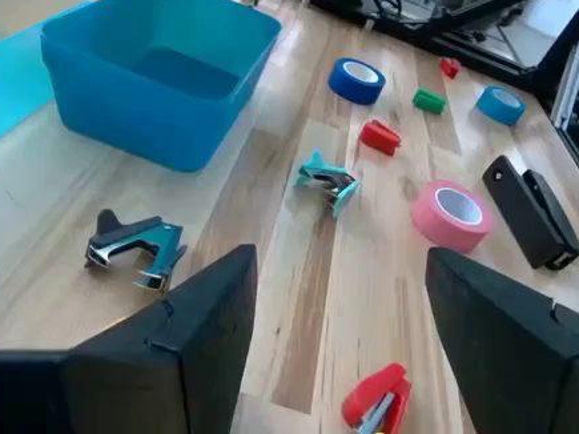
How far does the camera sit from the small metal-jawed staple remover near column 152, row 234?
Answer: 245mm
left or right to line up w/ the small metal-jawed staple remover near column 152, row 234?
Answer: left
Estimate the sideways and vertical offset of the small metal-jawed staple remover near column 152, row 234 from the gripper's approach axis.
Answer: left: 97mm / down: 48mm
